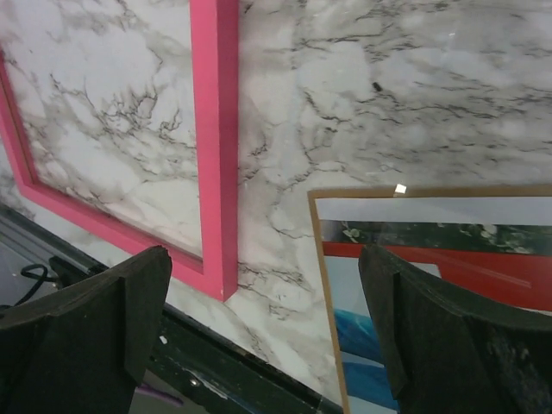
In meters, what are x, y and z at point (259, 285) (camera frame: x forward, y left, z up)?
(0.280, 0.016, -0.063)

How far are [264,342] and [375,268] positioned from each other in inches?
8.31

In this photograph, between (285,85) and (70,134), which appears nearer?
(285,85)

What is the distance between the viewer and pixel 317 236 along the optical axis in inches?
8.79

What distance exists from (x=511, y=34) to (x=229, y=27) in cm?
14.0

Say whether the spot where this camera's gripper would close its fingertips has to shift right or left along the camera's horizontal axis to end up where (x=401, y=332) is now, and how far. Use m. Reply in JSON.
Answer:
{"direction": "right", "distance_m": 0.043}

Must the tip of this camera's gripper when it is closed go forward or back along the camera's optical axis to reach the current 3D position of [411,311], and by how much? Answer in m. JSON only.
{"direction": "back", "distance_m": 0.056}

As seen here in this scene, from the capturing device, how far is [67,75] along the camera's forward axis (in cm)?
30.9

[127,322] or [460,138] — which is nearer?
[127,322]

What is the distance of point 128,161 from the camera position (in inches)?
12.18

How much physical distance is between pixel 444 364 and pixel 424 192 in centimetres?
11.9

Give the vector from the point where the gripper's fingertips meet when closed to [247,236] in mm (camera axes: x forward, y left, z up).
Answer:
(117, 18, -2)

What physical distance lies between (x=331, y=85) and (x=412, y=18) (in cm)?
4.9

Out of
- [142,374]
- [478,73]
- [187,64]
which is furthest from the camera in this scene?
[187,64]

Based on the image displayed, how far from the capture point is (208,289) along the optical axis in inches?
11.26

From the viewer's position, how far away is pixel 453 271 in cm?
18.3

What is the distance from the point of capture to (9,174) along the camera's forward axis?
0.469 m

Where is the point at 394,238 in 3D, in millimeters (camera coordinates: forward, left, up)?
(195, -67, -17)

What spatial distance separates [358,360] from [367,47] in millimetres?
207

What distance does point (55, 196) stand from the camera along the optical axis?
399 millimetres

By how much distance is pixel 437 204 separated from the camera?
0.175 m

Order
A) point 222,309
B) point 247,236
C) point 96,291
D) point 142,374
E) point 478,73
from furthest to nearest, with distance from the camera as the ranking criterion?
point 222,309
point 247,236
point 478,73
point 142,374
point 96,291

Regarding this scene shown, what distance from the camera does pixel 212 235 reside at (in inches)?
10.09

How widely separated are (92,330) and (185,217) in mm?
215

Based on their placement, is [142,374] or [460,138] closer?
[142,374]

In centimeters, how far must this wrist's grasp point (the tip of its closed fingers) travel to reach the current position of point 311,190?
7.9

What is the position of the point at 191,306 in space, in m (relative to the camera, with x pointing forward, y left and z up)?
(0.350, 0.091, -0.101)
